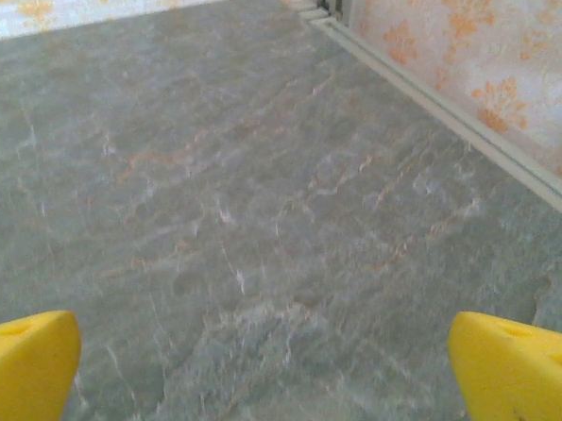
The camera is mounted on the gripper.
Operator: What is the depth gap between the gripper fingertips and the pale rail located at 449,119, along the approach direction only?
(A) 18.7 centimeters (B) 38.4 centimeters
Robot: A
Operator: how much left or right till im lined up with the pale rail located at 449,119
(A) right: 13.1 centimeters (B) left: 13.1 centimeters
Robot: A
